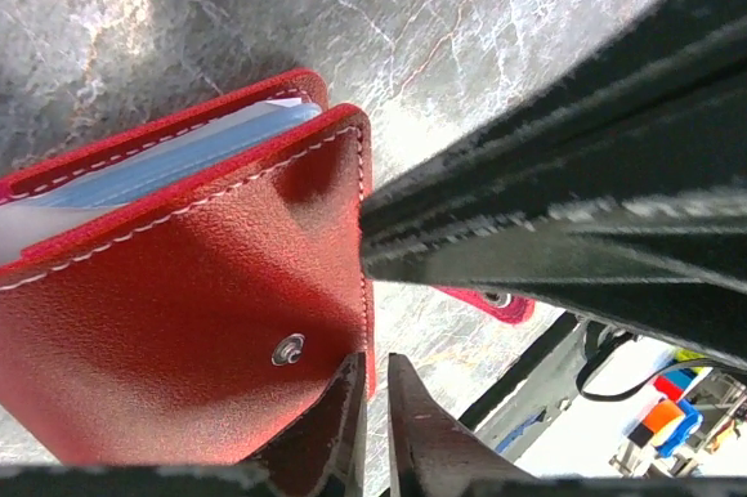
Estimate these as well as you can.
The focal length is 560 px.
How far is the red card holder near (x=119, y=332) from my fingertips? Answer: About 3 inches
